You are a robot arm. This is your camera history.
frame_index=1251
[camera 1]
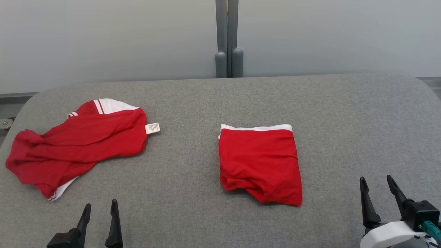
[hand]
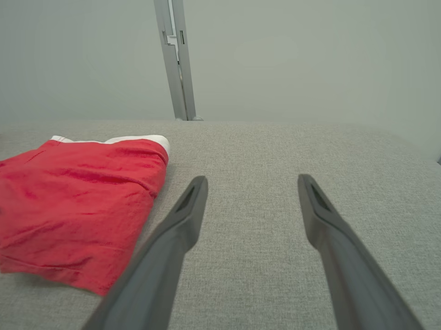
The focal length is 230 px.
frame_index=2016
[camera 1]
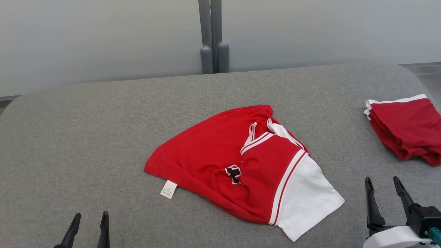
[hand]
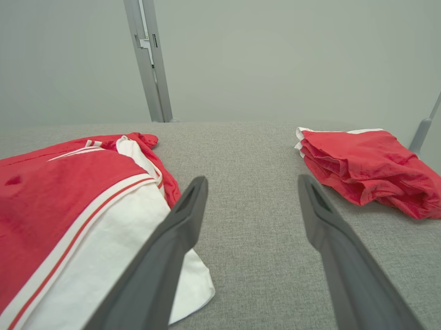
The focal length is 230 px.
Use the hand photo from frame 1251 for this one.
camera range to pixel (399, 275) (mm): 176
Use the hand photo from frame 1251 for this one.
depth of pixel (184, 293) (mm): 179
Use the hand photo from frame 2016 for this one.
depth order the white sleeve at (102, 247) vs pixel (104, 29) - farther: pixel (104, 29)
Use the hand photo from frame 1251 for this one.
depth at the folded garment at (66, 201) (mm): 201
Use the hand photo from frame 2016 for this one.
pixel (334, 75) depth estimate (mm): 708
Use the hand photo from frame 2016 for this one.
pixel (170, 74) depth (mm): 727
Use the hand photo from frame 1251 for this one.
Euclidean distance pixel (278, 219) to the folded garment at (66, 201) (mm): 193
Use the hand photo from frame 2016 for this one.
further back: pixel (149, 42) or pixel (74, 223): pixel (149, 42)
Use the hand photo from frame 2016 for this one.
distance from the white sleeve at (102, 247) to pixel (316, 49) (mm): 748
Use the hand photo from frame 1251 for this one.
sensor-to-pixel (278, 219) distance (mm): 228
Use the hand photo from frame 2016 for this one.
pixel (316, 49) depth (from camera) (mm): 665
